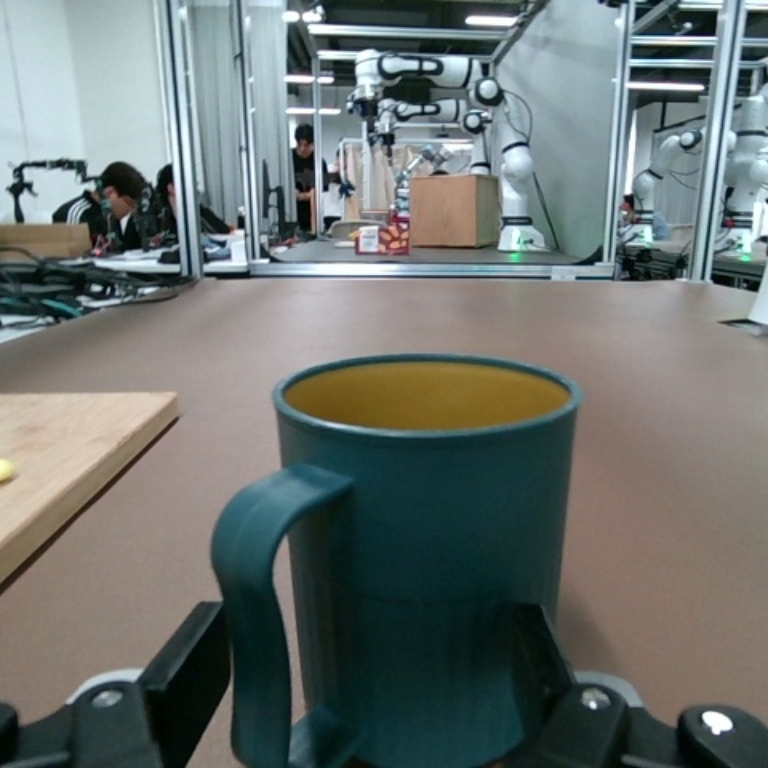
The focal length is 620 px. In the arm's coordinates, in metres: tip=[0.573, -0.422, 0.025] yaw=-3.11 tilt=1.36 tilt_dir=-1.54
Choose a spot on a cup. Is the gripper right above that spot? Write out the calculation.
Cup: pixel (421, 546)
Going straight down, the gripper lands at: (374, 729)
Error right in the picture ≈ 0.013 m
Error up in the picture ≈ -0.034 m, after correcting for the viewing angle (in raw pixels, the point is above the landing spot)
Picture right, in the arm's axes = (cos(yaw), sin(yaw)) = (cos(-3.11), sin(-3.11)) = (-1.000, -0.032)
Picture up, in the arm's axes = (-sin(yaw), cos(yaw)) = (0.032, -1.000)
Move = error right × picture right + error up × picture up = 0.013 × (-1.000, -0.032) + (-0.034) × (0.032, -1.000) = (-0.014, 0.034) m
Goal = tip + move = (0.573, -0.422) + (-0.014, 0.034) = (0.559, -0.388) m
Distance to move = √((-0.014)² + 0.034²) = 0.037 m
Lined up (within 0.02 m)? 0.037 ≥ 0.02, so no
